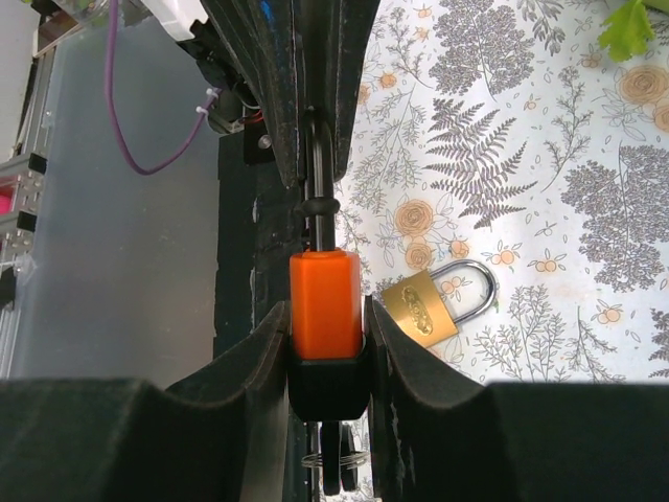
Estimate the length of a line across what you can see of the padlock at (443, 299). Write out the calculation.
Actual size ≈ 5.9 cm
Edge pixels: (431, 273), (457, 329)
Size in pixels = √((457 − 431)² + (329 − 273)²) = 62 px
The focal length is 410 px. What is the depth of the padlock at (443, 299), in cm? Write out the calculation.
Distance = focal length × actual size / size in pixels = 410 × 5.9 / 62 = 39.0 cm
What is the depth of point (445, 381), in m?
0.077
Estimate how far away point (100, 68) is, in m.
0.722
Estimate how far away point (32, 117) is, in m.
0.771
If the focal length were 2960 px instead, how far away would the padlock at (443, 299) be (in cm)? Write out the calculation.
Distance = focal length × actual size / size in pixels = 2960 × 5.9 / 62 = 281.7 cm
